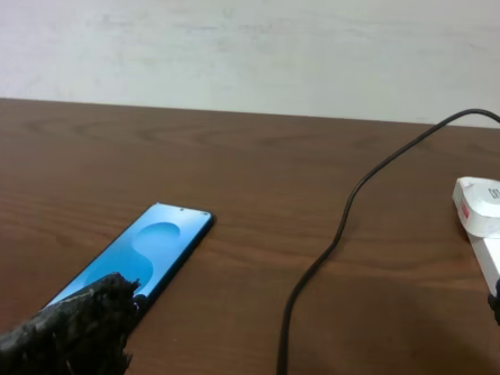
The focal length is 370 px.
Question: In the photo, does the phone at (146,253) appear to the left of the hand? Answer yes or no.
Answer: yes

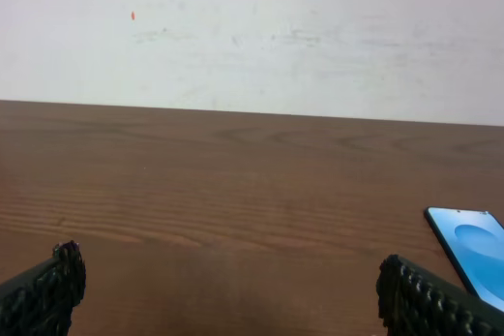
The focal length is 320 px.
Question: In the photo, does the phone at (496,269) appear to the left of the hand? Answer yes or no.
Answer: no

